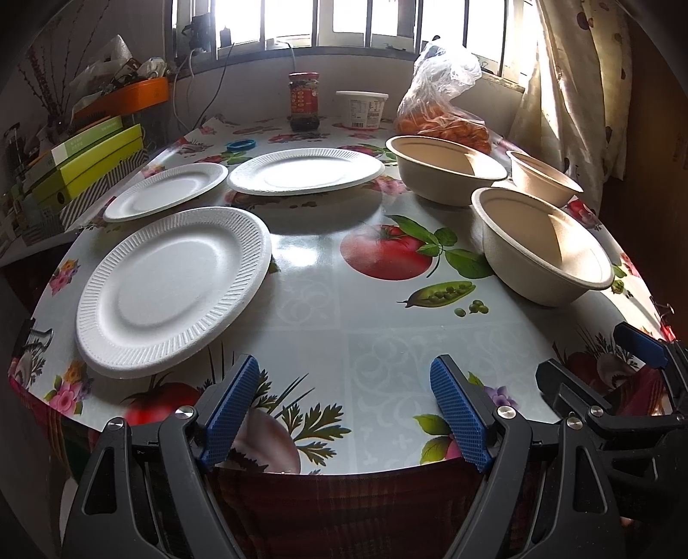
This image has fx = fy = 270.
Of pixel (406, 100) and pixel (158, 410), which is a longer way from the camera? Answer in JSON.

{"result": "pixel (406, 100)"}

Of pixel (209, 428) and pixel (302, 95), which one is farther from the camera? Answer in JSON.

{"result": "pixel (302, 95)"}

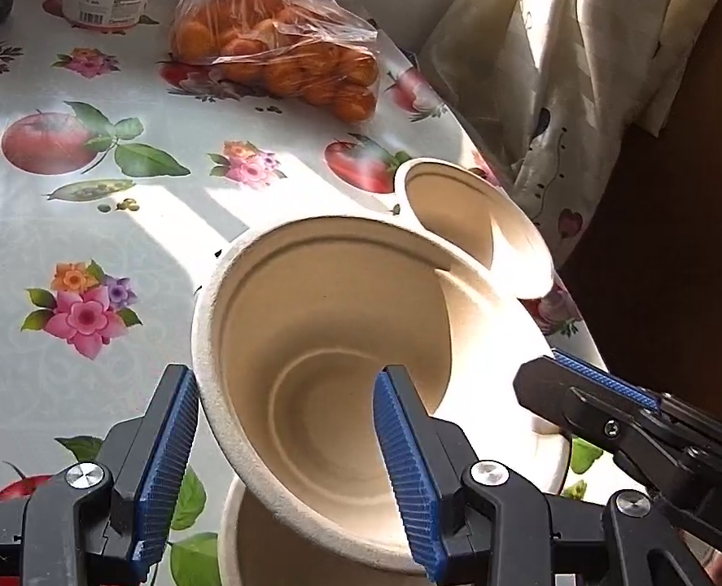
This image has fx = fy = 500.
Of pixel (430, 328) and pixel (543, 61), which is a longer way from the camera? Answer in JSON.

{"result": "pixel (543, 61)"}

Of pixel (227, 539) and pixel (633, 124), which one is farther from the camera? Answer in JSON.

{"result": "pixel (633, 124)"}

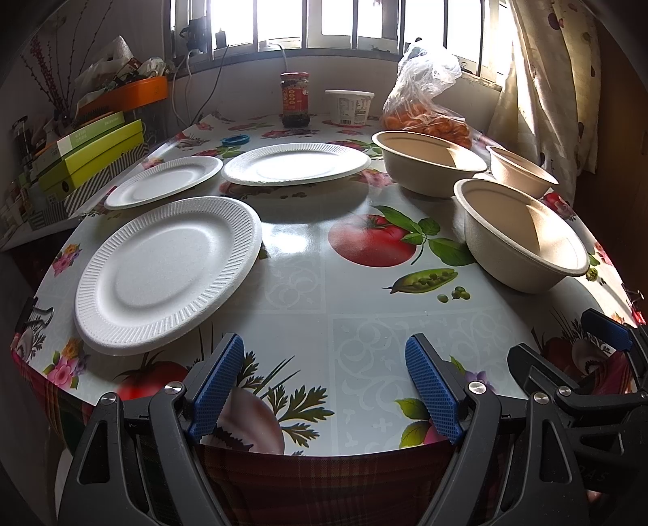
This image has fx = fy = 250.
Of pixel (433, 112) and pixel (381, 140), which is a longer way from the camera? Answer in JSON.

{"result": "pixel (433, 112)"}

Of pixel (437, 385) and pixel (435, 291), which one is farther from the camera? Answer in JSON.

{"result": "pixel (435, 291)"}

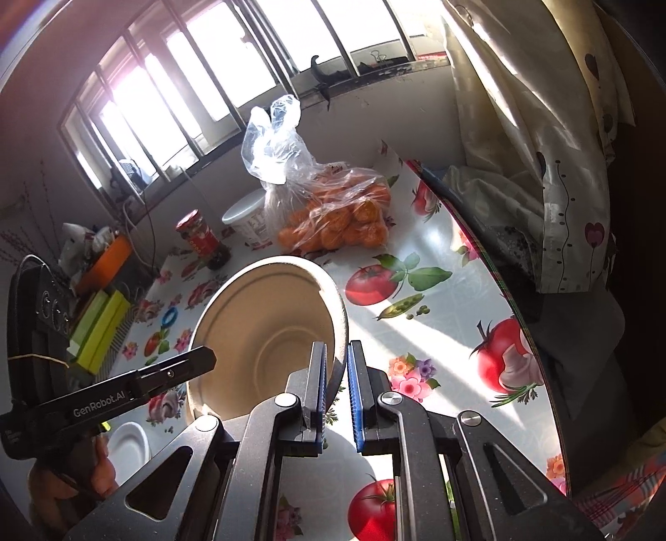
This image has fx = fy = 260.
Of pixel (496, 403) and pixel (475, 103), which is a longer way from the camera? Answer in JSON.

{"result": "pixel (475, 103)"}

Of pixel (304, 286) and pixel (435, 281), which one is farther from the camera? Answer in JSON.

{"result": "pixel (435, 281)"}

